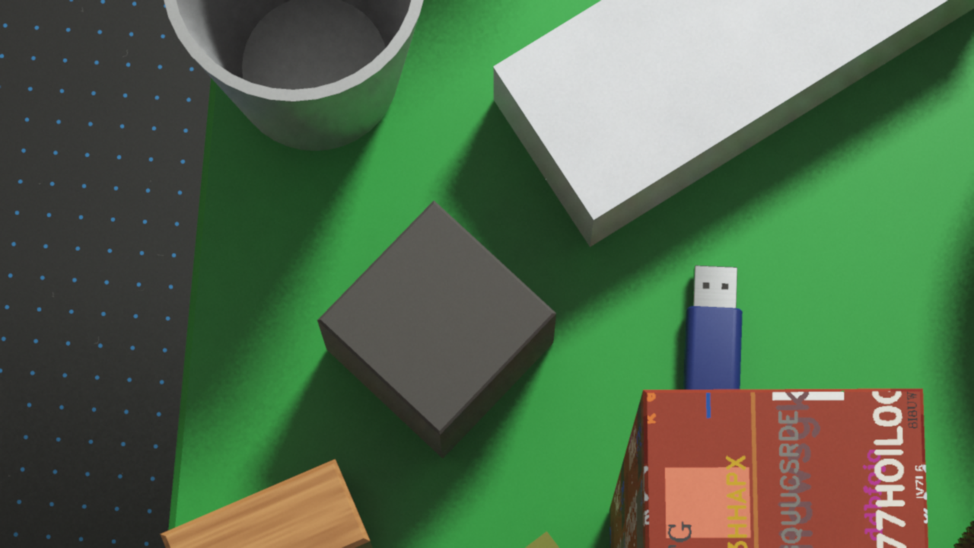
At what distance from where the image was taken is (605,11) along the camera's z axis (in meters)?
0.828

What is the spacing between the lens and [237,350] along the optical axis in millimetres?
845

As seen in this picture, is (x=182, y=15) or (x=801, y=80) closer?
(x=182, y=15)

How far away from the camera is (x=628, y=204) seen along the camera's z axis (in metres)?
0.825

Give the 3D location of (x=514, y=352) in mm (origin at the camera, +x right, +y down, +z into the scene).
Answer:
(7, 21, 798)

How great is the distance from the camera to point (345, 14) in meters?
0.860

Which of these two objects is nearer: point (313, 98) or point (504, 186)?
point (313, 98)

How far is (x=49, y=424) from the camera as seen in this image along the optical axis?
5.322 ft

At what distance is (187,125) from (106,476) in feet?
0.648

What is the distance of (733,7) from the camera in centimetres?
82.8

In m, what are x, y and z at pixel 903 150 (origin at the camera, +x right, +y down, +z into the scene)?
(0.118, -0.035, 0.855)

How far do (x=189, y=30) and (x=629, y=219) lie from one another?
146 mm

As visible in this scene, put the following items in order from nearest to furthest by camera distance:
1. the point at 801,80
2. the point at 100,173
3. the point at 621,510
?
the point at 621,510 < the point at 801,80 < the point at 100,173

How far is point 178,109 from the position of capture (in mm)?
1657

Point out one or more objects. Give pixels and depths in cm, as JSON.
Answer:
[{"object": "USB stick", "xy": [713, 331], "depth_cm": 83.6}]

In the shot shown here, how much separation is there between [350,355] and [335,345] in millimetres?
13

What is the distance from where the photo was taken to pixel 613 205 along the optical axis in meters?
0.817

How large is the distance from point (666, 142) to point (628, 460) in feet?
0.446
